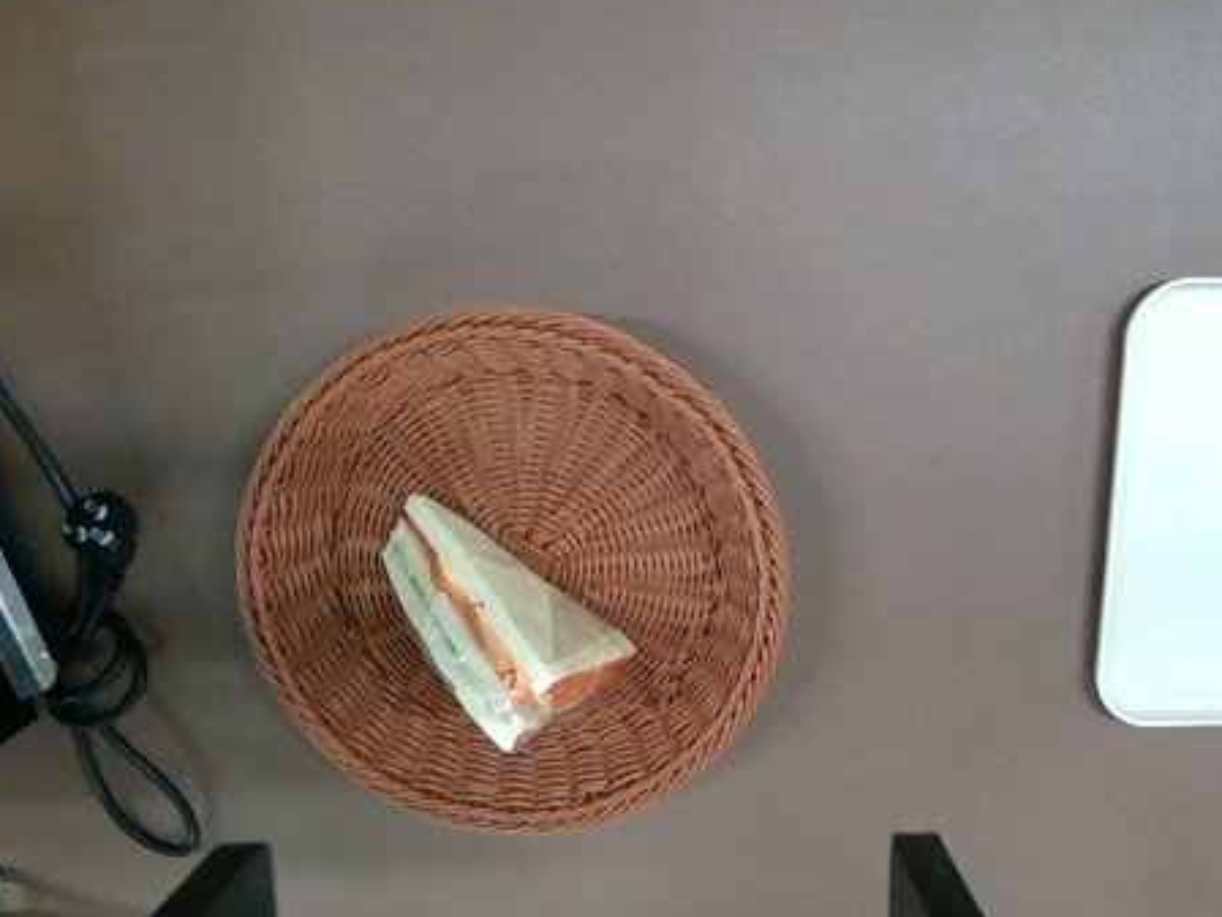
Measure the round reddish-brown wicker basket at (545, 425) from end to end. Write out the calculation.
True size ≈ 28.6 cm
Edges: (240, 571), (785, 571)
Size in the image = 785 - 240 = 545 px
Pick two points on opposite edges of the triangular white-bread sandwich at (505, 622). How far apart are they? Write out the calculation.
True size ≈ 13.6 cm
Edges: (394, 541), (594, 687)
Size in the image = sqrt((594 - 394)^2 + (687 - 541)^2) = 248 px
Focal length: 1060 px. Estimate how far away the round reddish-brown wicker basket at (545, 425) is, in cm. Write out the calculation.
Depth = focal length * true size / size in the image = 1060 * 28.6 / 545 = 55.6 cm
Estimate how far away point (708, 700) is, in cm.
59.3
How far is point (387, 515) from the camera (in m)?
0.590
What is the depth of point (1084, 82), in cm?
55.4
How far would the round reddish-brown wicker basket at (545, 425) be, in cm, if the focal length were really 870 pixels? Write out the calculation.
Depth = focal length * true size / size in the image = 870 * 28.6 / 545 = 45.7 cm
